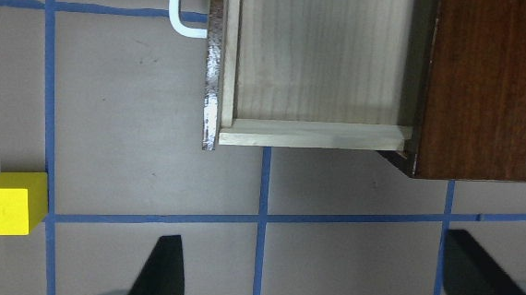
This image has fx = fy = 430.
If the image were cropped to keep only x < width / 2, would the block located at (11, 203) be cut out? No.
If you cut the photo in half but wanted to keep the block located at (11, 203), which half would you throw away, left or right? Right.
